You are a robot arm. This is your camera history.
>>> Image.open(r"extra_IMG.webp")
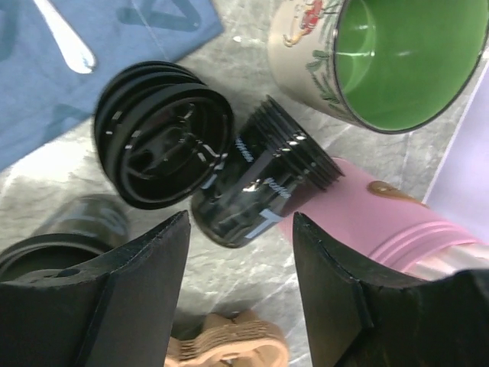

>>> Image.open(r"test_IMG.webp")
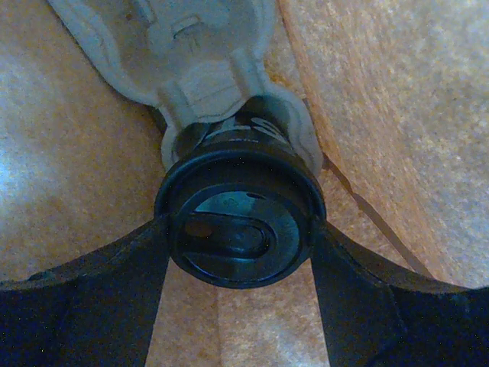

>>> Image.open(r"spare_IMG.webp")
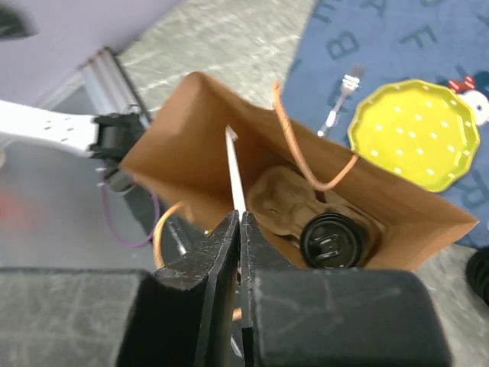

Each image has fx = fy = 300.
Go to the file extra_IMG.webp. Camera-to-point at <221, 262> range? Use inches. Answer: 12.7in
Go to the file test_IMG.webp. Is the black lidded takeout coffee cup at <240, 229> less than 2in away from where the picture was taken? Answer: no
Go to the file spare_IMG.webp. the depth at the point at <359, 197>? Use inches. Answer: 15.8in
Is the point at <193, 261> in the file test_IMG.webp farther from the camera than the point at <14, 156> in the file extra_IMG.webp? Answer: no
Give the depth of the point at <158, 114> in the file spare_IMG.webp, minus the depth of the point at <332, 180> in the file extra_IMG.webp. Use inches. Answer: 2.9in
